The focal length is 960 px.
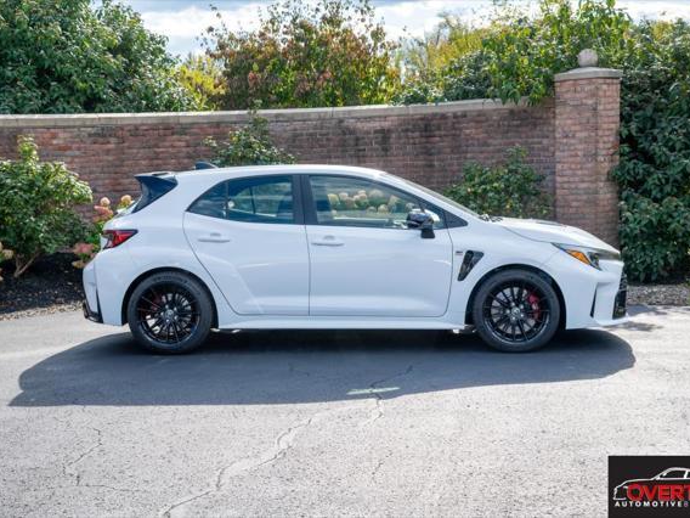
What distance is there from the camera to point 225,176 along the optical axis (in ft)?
28.8

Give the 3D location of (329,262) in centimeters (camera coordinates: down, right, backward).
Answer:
(3, -13, -840)

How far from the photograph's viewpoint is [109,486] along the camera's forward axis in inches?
210

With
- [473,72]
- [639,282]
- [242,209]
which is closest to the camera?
[242,209]

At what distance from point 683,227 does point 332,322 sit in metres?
5.73

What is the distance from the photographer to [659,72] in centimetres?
1293

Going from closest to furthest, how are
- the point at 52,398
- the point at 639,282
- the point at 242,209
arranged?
the point at 52,398, the point at 242,209, the point at 639,282

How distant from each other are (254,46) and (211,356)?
12.2 metres

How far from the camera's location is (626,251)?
12378 mm

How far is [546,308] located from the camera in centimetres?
833

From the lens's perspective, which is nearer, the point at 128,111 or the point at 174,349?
the point at 174,349

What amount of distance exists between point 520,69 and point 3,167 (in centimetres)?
716

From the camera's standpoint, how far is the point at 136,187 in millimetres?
14668

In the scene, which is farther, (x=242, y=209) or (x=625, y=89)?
(x=625, y=89)

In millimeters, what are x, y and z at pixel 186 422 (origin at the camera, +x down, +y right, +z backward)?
(1112, -1079, -6517)

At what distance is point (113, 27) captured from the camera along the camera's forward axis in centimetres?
1791

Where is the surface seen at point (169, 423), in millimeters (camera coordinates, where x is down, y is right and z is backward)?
(1118, -1193, -6505)

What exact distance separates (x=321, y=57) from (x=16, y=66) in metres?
5.98

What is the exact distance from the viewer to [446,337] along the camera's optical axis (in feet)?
30.2

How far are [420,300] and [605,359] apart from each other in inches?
64.7

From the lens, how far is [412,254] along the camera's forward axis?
8327mm

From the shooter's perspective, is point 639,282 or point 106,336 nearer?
point 106,336

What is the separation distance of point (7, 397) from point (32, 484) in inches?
87.6
